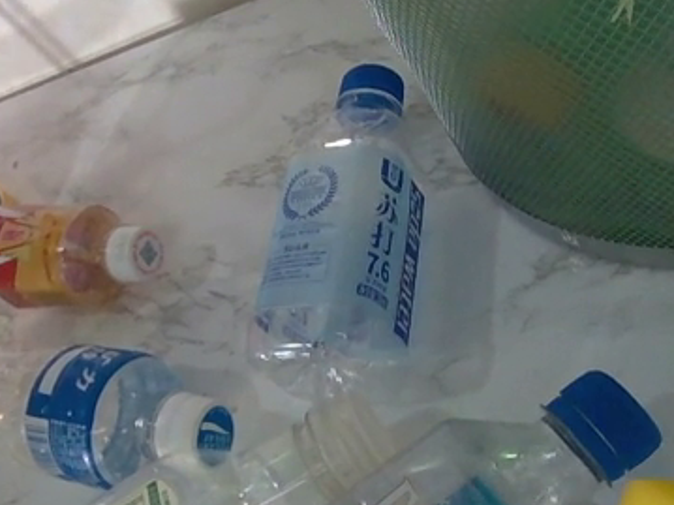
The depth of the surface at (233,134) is 458 mm.
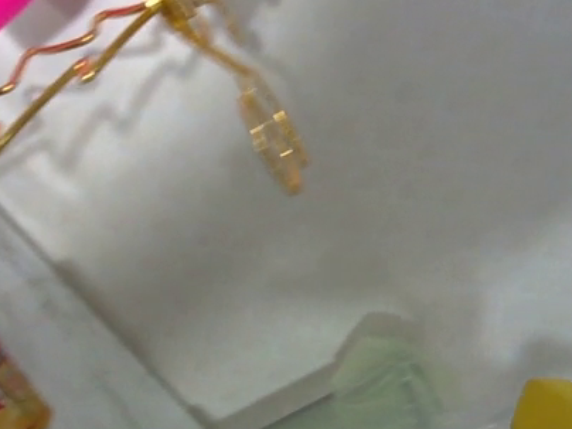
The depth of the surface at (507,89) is 539 mm.
